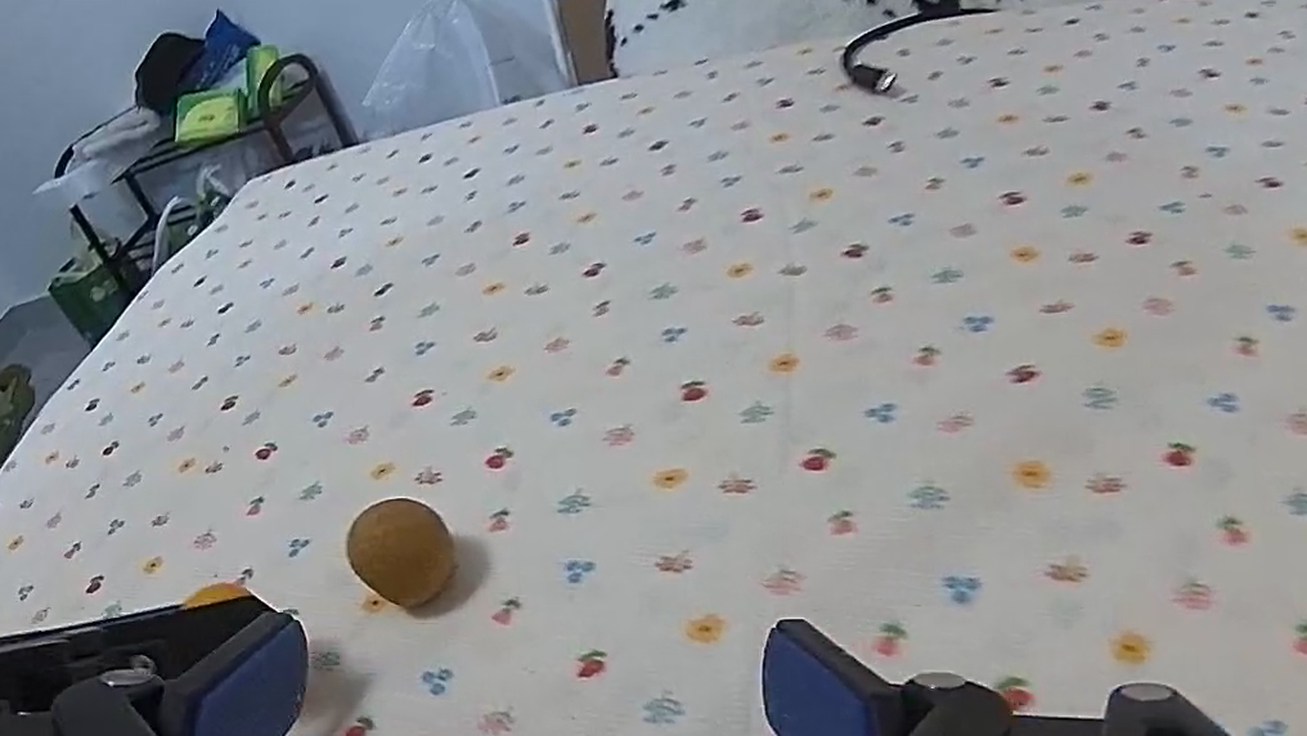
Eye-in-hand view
Prompt: Would the brown round fruit make it through a 0.05 metres-wide passage?
Response: Yes

Prompt: What's the z-distance of the brown round fruit from the camera?
Response: The brown round fruit sits 0.226 metres from the camera.

